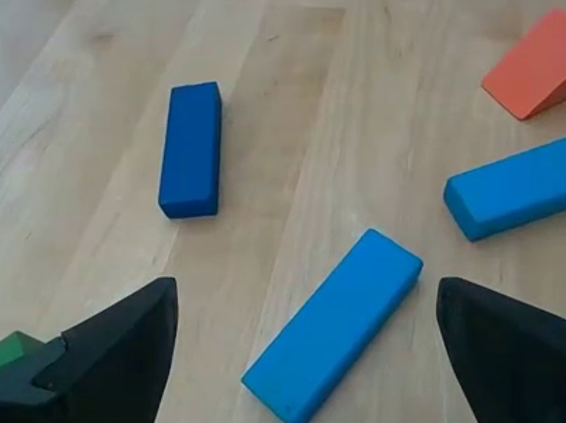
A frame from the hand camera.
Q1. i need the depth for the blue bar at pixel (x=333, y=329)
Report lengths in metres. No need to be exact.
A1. 0.16

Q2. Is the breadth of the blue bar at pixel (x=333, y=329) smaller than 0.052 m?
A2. yes

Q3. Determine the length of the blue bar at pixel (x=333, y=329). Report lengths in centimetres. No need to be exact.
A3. 7

